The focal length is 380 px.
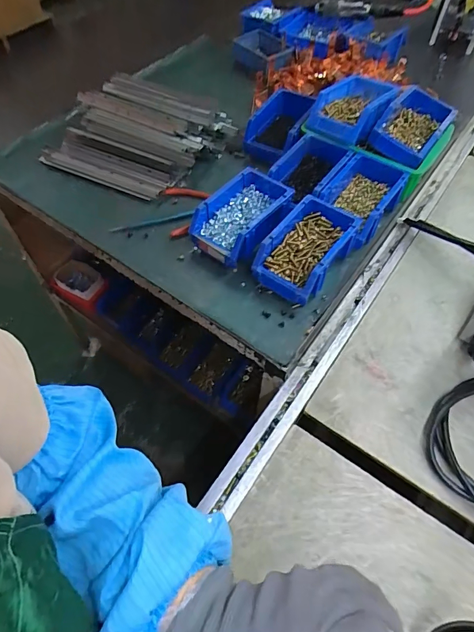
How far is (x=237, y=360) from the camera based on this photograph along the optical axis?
37.35 inches

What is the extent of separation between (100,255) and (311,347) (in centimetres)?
39.6

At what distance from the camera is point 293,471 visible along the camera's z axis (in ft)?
1.562

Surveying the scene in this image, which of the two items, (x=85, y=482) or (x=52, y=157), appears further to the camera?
(x=52, y=157)

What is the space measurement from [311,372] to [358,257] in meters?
0.227

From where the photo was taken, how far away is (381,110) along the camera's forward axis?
0.668 m

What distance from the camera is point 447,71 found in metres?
1.060

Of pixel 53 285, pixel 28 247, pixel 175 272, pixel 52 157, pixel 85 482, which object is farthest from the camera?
pixel 53 285

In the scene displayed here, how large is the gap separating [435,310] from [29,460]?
1.904 ft

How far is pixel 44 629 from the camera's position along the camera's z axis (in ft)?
0.612

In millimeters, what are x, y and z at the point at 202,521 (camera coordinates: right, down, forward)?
(-23, 140, 259)

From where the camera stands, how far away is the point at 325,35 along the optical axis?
103.0 centimetres

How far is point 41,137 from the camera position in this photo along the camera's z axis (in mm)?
819

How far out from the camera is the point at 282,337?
55.7cm

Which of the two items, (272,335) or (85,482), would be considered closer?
(85,482)

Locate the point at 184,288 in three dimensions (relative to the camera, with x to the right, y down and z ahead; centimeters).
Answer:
(-8.3, -4.3, 60.1)

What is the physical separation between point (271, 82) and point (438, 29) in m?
0.517

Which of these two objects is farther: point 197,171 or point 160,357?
point 160,357

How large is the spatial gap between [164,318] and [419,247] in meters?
0.640

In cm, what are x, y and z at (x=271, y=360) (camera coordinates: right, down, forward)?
(4.8, 6.3, 53.4)

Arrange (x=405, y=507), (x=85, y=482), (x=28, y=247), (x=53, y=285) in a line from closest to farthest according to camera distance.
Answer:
(x=85, y=482) → (x=405, y=507) → (x=28, y=247) → (x=53, y=285)

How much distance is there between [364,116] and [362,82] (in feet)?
0.396

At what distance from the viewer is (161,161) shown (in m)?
0.745
